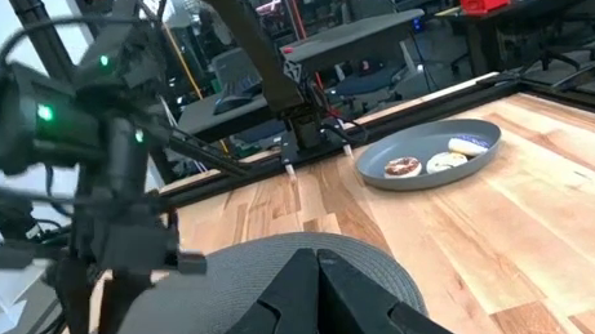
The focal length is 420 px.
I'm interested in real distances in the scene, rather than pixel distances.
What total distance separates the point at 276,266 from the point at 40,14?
0.581 m

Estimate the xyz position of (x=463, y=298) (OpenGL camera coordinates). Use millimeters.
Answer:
(130, -104, -328)

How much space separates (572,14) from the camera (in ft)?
11.324

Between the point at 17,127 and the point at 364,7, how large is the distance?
3.218 m

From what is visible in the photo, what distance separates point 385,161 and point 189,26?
129.71 inches

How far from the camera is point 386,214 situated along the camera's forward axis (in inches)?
19.32

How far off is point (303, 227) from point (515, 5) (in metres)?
2.209

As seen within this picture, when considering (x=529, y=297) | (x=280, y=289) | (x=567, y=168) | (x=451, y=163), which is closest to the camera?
(x=280, y=289)

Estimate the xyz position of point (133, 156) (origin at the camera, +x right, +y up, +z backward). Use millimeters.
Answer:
(-141, 9, -354)

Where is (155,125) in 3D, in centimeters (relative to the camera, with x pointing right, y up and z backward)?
(-13.3, 3.8, -38.9)

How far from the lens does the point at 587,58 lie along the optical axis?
130.33 inches

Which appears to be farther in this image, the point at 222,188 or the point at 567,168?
the point at 222,188

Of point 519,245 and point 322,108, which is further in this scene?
point 322,108

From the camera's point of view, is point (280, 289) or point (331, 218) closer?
point (280, 289)

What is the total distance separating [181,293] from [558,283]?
1.205ft

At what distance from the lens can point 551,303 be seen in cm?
29.6

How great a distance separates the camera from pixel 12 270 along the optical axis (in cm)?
28.5

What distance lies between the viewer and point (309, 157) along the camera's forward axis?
0.742 metres

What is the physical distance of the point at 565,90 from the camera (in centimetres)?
64.2

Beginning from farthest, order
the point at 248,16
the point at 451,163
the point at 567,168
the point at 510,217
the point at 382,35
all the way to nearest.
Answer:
the point at 382,35 > the point at 248,16 > the point at 451,163 > the point at 567,168 > the point at 510,217

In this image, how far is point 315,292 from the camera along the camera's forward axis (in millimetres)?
78

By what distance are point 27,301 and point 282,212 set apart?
9.577 feet

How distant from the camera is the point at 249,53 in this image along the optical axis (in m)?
0.657
